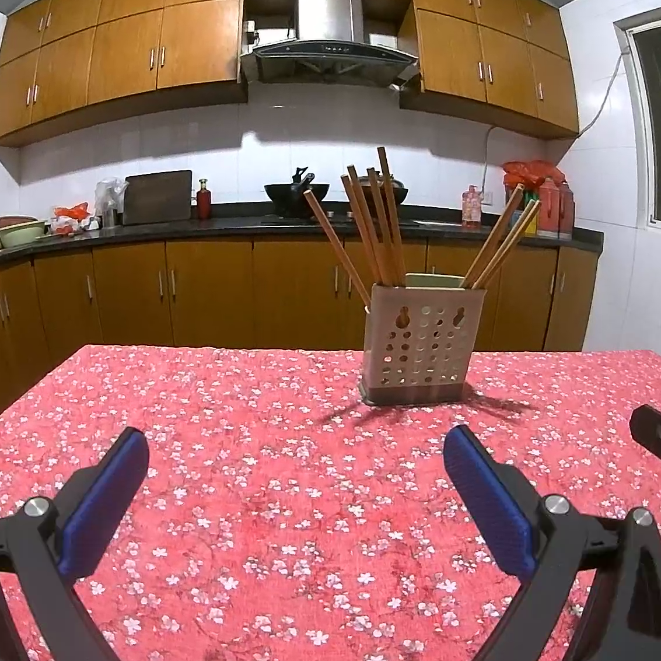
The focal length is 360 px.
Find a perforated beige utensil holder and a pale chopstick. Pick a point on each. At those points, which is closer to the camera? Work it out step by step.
Perforated beige utensil holder: at (420, 336), depth ≈ 37.7 cm
Pale chopstick: at (488, 249), depth ≈ 33.0 cm
Comparison: 33.0 < 37.7
Answer: pale chopstick
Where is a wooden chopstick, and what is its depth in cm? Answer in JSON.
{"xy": [530, 213], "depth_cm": 30.5}
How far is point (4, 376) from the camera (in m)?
1.196
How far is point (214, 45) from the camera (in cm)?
128.2
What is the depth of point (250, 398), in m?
0.417
